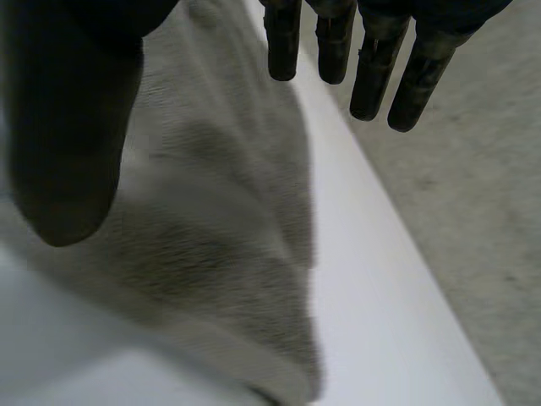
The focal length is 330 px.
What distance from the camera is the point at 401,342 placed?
371 mm

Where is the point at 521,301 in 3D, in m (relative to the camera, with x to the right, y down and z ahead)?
(0.409, 0.163, 0.531)

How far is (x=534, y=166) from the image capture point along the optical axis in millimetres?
515

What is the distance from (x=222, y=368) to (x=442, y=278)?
532 mm

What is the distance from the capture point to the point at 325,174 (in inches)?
18.80

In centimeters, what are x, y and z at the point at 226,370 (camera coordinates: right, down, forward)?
(-2.4, 10.0, 19.4)

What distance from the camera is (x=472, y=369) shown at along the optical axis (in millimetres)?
514

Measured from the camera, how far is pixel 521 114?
1.712 ft

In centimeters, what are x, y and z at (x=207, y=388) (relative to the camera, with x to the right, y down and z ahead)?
(-3.3, 10.3, 18.2)

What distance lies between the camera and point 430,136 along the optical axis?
1.972ft

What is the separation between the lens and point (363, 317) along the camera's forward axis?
34.0 cm

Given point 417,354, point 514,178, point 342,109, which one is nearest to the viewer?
point 417,354

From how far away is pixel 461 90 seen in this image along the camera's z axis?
568 mm

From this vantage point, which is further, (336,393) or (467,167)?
(467,167)

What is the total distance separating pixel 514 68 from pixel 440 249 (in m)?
0.318

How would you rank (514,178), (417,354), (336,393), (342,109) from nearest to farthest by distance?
(336,393) < (417,354) < (514,178) < (342,109)

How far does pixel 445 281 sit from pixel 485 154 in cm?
23.1

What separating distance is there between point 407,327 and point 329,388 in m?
0.203

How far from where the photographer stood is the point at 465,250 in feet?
1.887

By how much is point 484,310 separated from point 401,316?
10.03 inches

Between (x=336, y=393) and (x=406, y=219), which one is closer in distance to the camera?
(x=336, y=393)

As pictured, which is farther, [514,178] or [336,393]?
[514,178]

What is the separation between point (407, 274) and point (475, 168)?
0.222m
